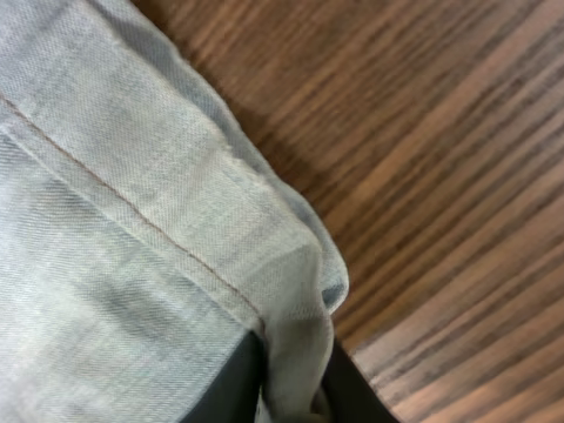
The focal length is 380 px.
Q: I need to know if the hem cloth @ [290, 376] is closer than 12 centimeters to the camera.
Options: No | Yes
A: Yes
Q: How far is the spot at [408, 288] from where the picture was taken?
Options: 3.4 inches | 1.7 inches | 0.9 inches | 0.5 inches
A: 3.4 inches
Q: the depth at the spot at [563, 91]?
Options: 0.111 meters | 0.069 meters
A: 0.069 meters
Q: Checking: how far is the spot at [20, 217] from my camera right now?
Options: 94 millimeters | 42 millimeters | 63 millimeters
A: 94 millimeters
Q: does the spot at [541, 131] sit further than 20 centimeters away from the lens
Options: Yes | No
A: No
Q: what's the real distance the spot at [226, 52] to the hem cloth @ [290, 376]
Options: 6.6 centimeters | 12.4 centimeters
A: 6.6 centimeters
